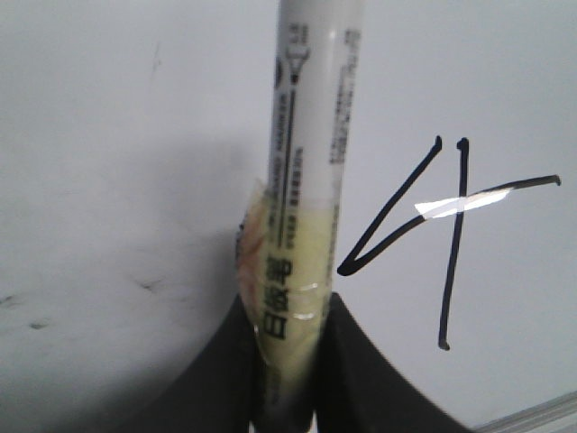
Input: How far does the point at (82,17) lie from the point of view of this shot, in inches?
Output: 5.1 inches
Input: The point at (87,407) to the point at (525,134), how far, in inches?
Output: 7.5 inches
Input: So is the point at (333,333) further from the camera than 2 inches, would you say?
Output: Yes
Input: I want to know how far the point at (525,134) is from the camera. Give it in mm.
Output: 188 millimetres
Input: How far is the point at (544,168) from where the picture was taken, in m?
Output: 0.193 metres
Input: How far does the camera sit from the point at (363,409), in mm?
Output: 67 millimetres
